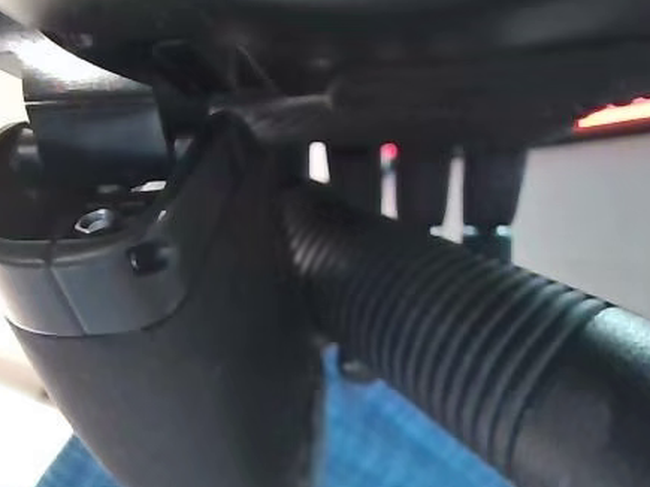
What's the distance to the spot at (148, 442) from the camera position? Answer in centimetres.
7.4
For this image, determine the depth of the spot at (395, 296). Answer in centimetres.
7.3
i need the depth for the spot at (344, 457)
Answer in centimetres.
19.6
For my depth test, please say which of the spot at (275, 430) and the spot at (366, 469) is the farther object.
spot at (366, 469)
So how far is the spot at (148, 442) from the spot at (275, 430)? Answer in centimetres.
2.2
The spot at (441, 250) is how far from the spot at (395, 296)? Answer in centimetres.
1.2
